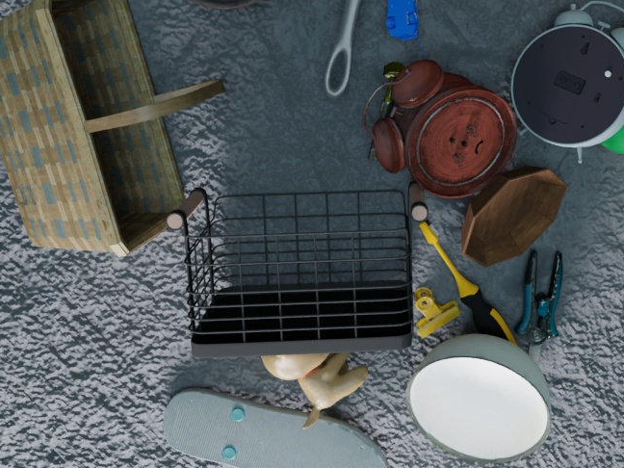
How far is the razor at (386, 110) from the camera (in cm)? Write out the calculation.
Edge pixels: (396, 60), (367, 157)
Physical size across the view ≈ 10.6 cm
Apparent size = √((396 - 367)² + (157 - 60)²) = 101 px
Focal length ≈ 880 px
Depth = focal length × physical size / apparent size = 880 × 10.6 / 101 = 92.4 cm
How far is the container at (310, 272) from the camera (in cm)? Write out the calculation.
Edge pixels: (185, 269), (411, 269)
Physical size across the view ≈ 22.4 cm
Apparent size = 411 - 185 = 226 px
Depth = focal length × physical size / apparent size = 880 × 22.4 / 226 = 87.2 cm
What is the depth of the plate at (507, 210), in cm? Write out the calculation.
Edge pixels: (550, 170), (467, 258)
Physical size across the view ≈ 12.6 cm
Apparent size = √((550 - 467)² + (258 - 170)²) = 121 px
Depth = focal length × physical size / apparent size = 880 × 12.6 / 121 = 91.6 cm
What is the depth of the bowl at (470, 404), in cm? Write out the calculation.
Edge pixels: (407, 397), (548, 397)
Physical size across the view ≈ 15.1 cm
Apparent size = 548 - 407 = 141 px
Depth = focal length × physical size / apparent size = 880 × 15.1 / 141 = 94.2 cm
